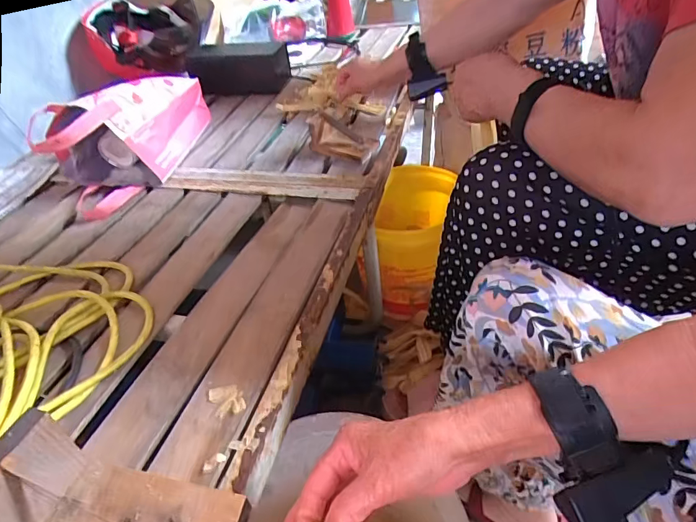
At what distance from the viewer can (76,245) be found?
0.636m

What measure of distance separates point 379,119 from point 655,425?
2.225 ft

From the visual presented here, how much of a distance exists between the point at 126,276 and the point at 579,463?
521mm

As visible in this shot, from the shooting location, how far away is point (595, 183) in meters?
0.355

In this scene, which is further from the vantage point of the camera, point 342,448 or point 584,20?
point 584,20

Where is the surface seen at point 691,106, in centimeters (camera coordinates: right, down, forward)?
(23.7, -10.7, 30.3)

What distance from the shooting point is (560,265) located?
52.9cm

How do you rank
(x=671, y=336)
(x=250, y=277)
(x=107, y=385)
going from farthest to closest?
(x=250, y=277) > (x=107, y=385) > (x=671, y=336)

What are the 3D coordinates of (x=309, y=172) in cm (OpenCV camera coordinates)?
(-6.3, -14.6, 72.4)

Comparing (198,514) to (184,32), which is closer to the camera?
(198,514)

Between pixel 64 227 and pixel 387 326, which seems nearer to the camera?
pixel 64 227

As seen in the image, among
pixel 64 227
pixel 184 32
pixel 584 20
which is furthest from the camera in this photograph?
pixel 184 32

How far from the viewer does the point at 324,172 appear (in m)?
0.731

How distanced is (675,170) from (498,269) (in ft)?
0.466

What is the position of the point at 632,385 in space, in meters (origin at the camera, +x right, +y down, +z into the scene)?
(0.176, 0.077, 0.271)

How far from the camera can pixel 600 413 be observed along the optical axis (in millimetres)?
268

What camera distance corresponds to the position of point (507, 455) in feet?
0.929

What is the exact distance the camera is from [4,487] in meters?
0.281

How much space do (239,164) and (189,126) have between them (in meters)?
0.143

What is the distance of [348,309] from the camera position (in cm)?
90.0

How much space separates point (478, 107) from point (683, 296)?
0.308 m

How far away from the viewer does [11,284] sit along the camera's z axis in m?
0.567

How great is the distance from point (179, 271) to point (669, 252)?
552mm
